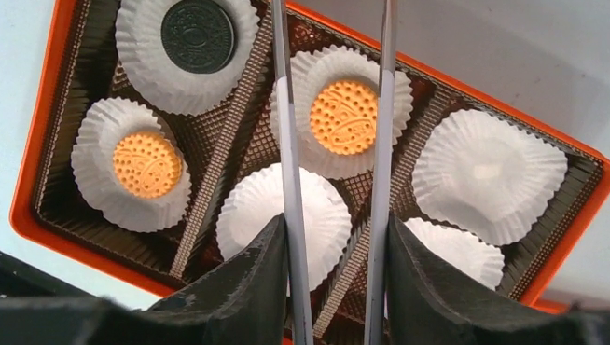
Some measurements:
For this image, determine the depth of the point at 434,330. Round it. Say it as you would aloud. seven centimetres
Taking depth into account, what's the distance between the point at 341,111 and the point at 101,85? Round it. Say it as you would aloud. sixteen centimetres
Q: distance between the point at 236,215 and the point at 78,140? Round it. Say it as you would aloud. twelve centimetres
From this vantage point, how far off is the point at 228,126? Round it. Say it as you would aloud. twenty-four centimetres
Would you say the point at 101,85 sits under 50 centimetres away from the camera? yes
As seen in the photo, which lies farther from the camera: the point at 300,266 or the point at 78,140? the point at 78,140
